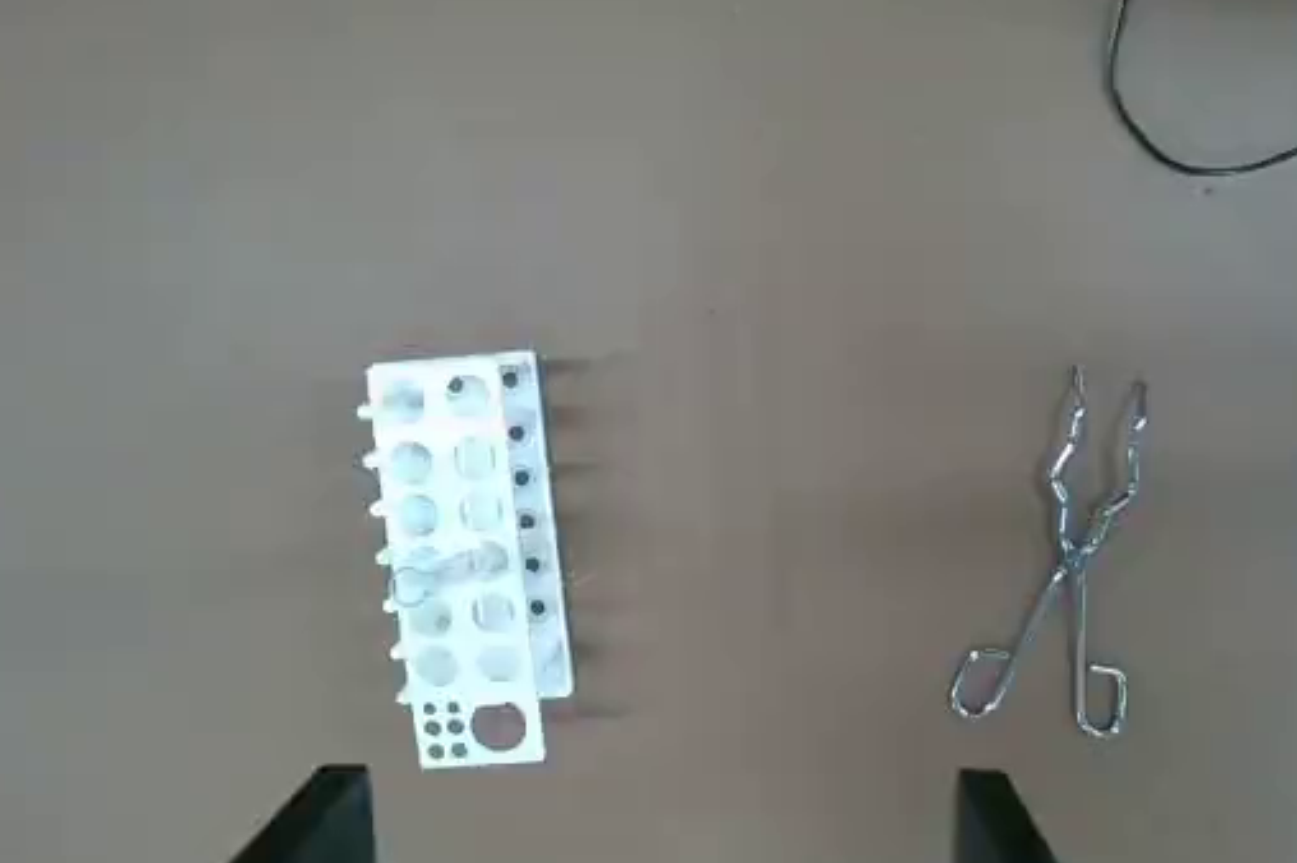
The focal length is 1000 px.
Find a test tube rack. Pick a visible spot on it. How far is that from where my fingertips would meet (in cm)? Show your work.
Where the fingertips would meet: at (672, 782), depth ≈ 15.6 cm
Test tube rack: at (471, 562), depth ≈ 52.9 cm
Forward = object depth − fingertip depth = 52.9 − 15.6 = 37.3 cm
Right of the fingertips ≈ -12.7 cm
Down from the fingertips ≈ 0.4 cm
Straight-line distance = √(forward² + right² + down²) = √(37.3² + (-12.7)² + 0.4²) = 39.4 cm
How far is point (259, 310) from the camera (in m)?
0.605
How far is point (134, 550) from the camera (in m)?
0.632
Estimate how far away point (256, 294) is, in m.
0.603
